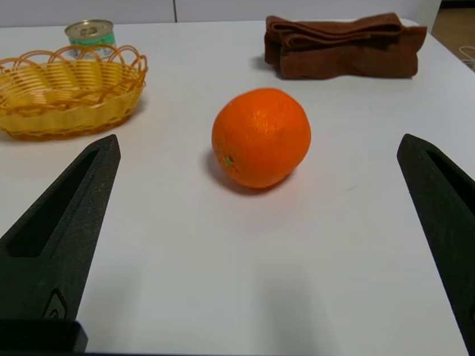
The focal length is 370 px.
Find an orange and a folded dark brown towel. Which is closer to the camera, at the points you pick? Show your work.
Orange: at (261, 136), depth: about 25.5 cm
Folded dark brown towel: at (343, 45), depth: about 42.3 cm
Compare the depths: 25.5 < 42.3
Closer to the camera: orange
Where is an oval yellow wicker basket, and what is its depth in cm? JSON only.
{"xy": [51, 120], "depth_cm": 34.1}
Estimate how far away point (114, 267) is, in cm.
24.6
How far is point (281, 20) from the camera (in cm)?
43.1
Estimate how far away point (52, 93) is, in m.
0.406
